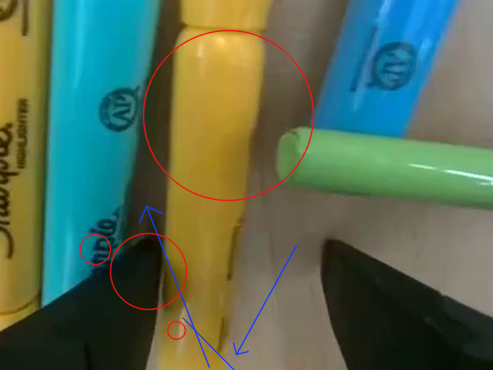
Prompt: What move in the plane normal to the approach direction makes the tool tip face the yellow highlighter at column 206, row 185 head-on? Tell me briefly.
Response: Go 0.010 meters left and 0.029 meters up.

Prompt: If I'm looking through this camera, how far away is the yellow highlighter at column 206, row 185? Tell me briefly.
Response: About 0.081 meters.

